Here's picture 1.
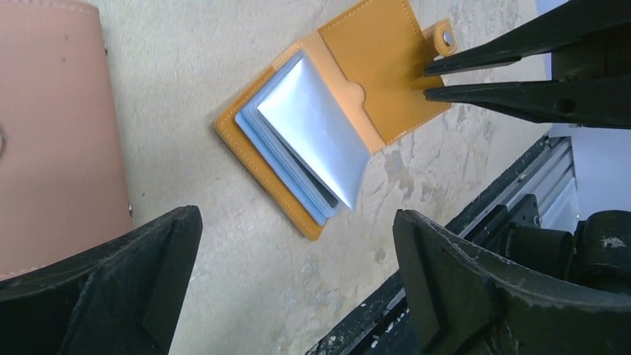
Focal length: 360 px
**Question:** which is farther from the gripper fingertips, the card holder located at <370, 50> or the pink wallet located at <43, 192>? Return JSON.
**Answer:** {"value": "card holder"}

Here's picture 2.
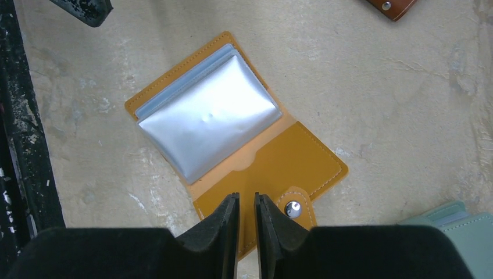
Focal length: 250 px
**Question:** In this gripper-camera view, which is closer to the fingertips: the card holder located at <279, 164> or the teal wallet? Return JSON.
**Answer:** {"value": "card holder"}

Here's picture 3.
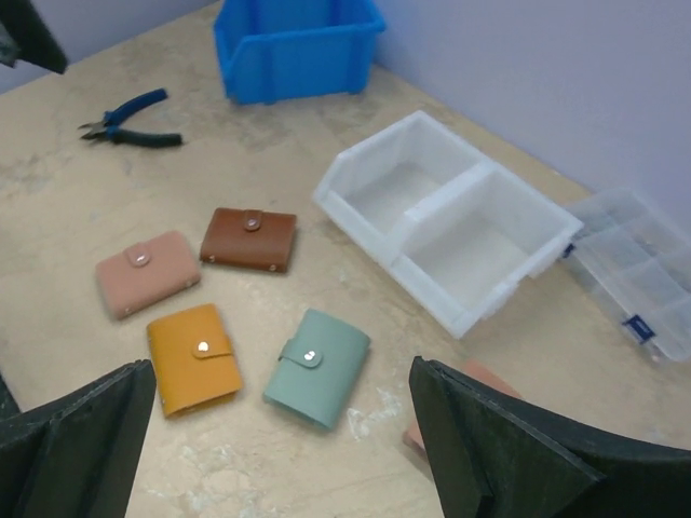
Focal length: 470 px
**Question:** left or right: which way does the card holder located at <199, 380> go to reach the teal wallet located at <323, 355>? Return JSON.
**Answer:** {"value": "right"}

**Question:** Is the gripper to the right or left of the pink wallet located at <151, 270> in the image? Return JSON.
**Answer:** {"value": "right"}

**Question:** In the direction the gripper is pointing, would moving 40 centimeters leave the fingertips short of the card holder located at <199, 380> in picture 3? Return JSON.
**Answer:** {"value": false}

